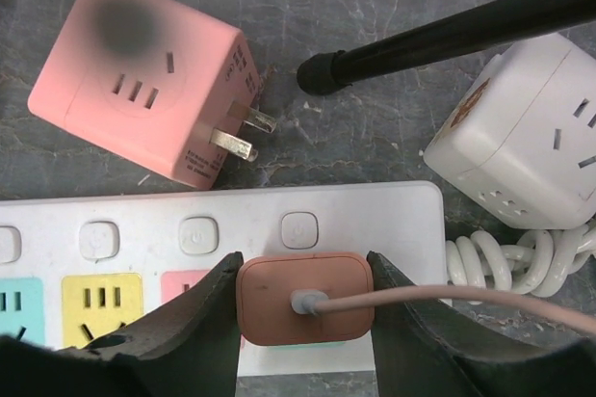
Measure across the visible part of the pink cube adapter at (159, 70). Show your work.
Physical span ≈ 5.7 cm
Edge pixels: (120, 155), (189, 7)
Span in the image = sqrt((189 - 120)^2 + (155 - 7)^2) = 163 px
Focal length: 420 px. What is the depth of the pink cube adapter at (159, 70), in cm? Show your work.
Distance = focal length * physical span / span in the image = 420 * 5.7 / 163 = 14.7 cm
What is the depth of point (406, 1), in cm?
20.6
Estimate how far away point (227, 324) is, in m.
0.11
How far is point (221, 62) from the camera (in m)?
0.14
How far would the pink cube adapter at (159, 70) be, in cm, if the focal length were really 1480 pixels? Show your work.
Distance = focal length * physical span / span in the image = 1480 * 5.7 / 163 = 51.8 cm
